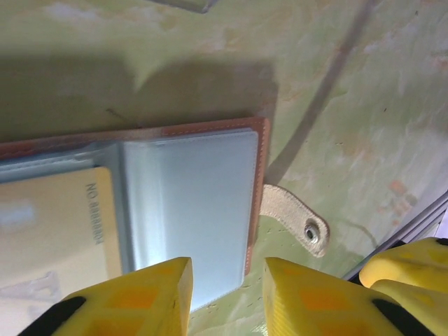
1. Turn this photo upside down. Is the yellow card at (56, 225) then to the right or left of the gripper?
right
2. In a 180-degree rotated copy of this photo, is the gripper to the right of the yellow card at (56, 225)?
no
